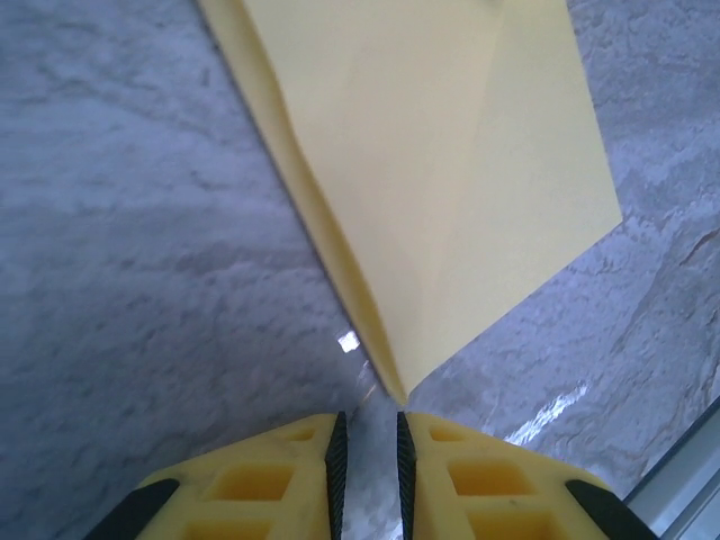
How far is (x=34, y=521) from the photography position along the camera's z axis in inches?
2.82

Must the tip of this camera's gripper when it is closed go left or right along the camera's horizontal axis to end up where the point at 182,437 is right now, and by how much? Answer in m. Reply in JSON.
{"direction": "left", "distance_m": 0.035}

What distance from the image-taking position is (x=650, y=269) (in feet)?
0.48

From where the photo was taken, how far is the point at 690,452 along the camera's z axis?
164 mm

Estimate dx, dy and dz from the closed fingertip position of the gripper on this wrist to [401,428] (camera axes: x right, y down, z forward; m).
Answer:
(0.006, -0.005, -0.008)

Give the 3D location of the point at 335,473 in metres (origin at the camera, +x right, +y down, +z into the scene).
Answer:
(-0.005, 0.034, 0.075)

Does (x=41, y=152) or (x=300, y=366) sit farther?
(x=300, y=366)

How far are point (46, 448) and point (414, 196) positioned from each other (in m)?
0.08

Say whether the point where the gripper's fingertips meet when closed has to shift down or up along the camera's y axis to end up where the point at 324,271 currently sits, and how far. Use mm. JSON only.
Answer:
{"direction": "up", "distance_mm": 35}

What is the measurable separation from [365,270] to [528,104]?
6.4 centimetres

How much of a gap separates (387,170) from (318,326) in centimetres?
3.7

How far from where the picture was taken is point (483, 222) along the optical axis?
0.11 meters

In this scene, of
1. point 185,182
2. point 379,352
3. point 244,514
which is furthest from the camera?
point 379,352

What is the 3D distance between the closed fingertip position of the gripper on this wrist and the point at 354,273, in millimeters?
35

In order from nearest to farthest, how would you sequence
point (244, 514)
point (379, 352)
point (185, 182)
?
point (244, 514) → point (185, 182) → point (379, 352)

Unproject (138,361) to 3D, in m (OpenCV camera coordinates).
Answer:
(-0.040, 0.016, 0.077)

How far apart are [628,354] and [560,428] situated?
0.120ft

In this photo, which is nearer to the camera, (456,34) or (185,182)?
(185,182)

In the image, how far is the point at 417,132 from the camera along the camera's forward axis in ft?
0.33

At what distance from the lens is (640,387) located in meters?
0.15

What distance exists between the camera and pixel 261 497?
0.07 m

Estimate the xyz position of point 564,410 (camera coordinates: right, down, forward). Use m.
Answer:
(0.059, 0.042, 0.131)

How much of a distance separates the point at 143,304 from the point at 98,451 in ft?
0.09

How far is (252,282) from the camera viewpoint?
8.5 cm

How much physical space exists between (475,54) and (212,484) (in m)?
0.10

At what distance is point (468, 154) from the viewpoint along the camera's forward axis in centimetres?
10.7

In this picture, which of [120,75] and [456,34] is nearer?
[120,75]
